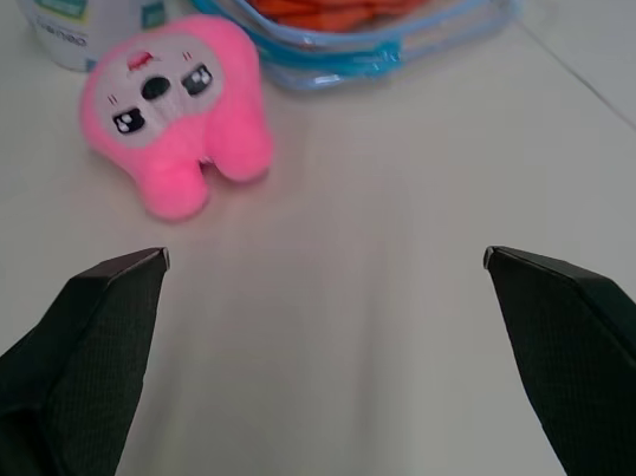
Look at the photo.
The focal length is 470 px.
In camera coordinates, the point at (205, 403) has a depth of 0.176m.
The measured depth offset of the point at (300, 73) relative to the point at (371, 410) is 0.085m.
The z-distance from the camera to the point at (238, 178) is 0.224m.
